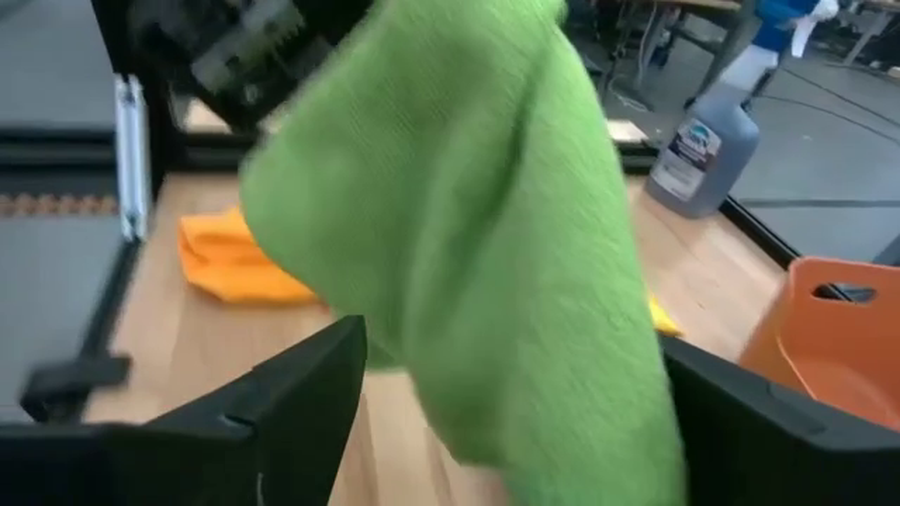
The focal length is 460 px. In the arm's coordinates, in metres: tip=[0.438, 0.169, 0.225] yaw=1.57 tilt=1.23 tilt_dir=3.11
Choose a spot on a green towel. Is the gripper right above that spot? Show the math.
Green towel: pixel (432, 184)
Going straight down, the gripper lands at: (499, 332)
Gap right in the picture ≈ -0.018 m
Gap up in the picture ≈ 0.017 m
Picture right, in the arm's axes = (cos(yaw), sin(yaw)) = (cos(1.57), sin(1.57)) = (0.001, 1.000)
Picture up, in the arm's axes = (-sin(yaw), cos(yaw)) = (-1.000, 0.001)
Move = gap right × picture right + gap up × picture up = -0.018 × (0.001, 1.000) + 0.017 × (-1.000, 0.001) = (-0.017, -0.018) m
New position = tip + move = (0.438, 0.169) + (-0.017, -0.018) = (0.421, 0.151) m
Length of the move = √((-0.017)² + (-0.018)²) = 0.025 m
Lined up (within 0.02 m)? 0.025 ≥ 0.02, so no
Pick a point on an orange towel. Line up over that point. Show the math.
Orange towel: pixel (227, 266)
Going straight down, the gripper lands at: (499, 332)
Gap right in the picture ≈ -0.191 m
Gap up in the picture ≈ 0.222 m
Picture right, in the arm's axes = (cos(yaw), sin(yaw)) = (cos(1.57), sin(1.57)) = (0.001, 1.000)
Picture up, in the arm's axes = (-sin(yaw), cos(yaw)) = (-1.000, 0.001)
Move = gap right × picture right + gap up × picture up = -0.191 × (0.001, 1.000) + 0.222 × (-1.000, 0.001) = (-0.222, -0.191) m
New position = tip + move = (0.438, 0.169) + (-0.222, -0.191) = (0.216, -0.022) m
Length of the move = √((-0.222)² + (-0.191)²) = 0.293 m
Lined up before the move (within 0.02 m)? 0.293 ≥ 0.02, so no
